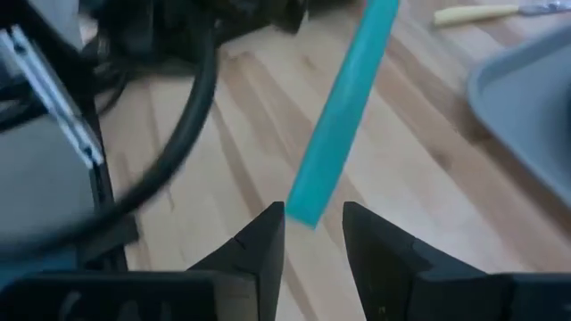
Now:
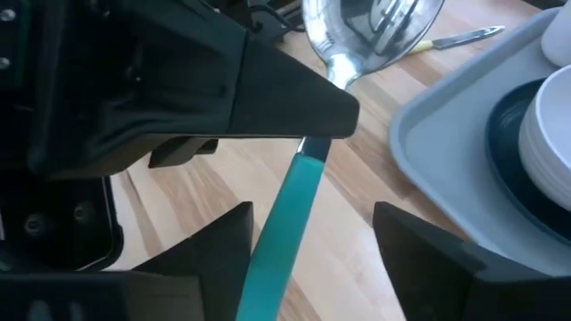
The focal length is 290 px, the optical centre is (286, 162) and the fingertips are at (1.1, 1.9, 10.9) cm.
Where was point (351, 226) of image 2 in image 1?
[421, 163]
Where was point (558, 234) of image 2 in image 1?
out of view
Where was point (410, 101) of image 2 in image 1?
[488, 59]
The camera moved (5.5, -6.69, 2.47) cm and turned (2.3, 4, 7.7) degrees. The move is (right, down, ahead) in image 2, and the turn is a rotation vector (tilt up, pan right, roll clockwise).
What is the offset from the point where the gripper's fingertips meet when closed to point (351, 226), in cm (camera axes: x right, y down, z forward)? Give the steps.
Same point in image 1: (421, 163)
Lens distortion: small
Without the rotation = (421, 163) rotated by (-2.3, -4, -7.7) degrees = (397, 158)
Disparity in y = 158 - 226 = -68 px
Pixels from centre = 158 - 162 = -4 px
Depth = (focal length * move down - pixels from centre * move ahead) / disparity = (290 * (-6.69) - (-4) * 2.47) / (-68) = (-1940.1 - (-9.88)) / (-68) = -1930.22 / (-68) = 28.4 cm
Right of the camera = (x - centre x) * depth / focal length = (351 - 286) * 28.4 / 290 = 6.4 cm
Down from the camera = (y - centre y) * depth / focal length = (226 - 162) * 28.4 / 290 = 6.3 cm
Offset = (right, down, depth) - fingertips = (6.4, 6.3, 28.4) - (1.1, 1.9, 10.9) = (5.3, 4.4, 17.5) cm
Between the fingers? no
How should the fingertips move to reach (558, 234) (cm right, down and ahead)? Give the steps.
Same point in image 1: out of view, so can't triangulate
Estimated depth: about 23.1 cm
Right of the camera: about 21.9 cm
Down from the camera: about 5.8 cm
Offset = (right, down, depth) - fingertips = (21.9, 5.8, 23.1) - (1.1, 1.9, 10.9) = (20.8, 3.9, 12.2) cm
Between the fingers? no
